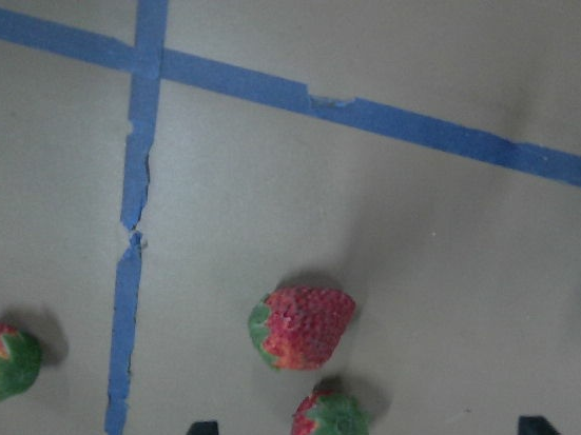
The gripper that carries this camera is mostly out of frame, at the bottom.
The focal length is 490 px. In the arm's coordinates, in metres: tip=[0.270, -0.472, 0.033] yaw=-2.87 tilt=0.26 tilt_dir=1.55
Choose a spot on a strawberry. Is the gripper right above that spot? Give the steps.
Strawberry: at (297, 325)
Spot straight below the gripper: (367, 356)
Gap right in the image ≈ -0.023 m
Gap up in the image ≈ 0.029 m
Image right, in the arm's axes = (cos(yaw), sin(yaw)) = (cos(-2.87), sin(-2.87)) = (-0.963, -0.268)
Image up, in the arm's axes = (-sin(yaw), cos(yaw)) = (0.268, -0.963)
Move = gap right · image right + gap up · image up = -0.023 · (-0.963, -0.268) + 0.029 · (0.268, -0.963) = (0.030, -0.022) m
Target = tip + move = (0.270, -0.472) + (0.030, -0.022) = (0.300, -0.494) m
Length of the move = √(0.030² + (-0.022)²) = 0.037 m
Lined up (within 0.02 m)? 0.037 ≥ 0.02, so no
